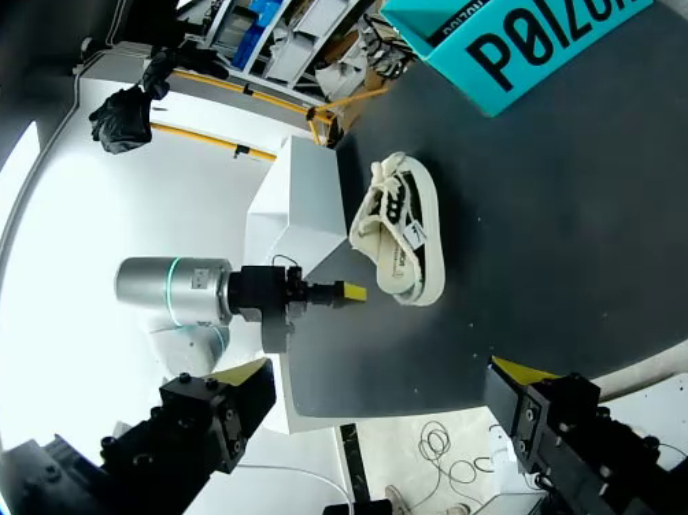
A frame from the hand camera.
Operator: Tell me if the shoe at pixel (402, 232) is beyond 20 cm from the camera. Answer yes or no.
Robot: Yes
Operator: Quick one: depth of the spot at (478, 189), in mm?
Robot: 370 mm
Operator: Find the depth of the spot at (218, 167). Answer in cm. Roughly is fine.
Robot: 193 cm
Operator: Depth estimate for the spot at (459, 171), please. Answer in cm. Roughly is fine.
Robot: 40 cm
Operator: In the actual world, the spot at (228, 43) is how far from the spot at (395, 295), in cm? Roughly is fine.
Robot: 288 cm
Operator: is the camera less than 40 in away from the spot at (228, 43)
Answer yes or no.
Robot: No
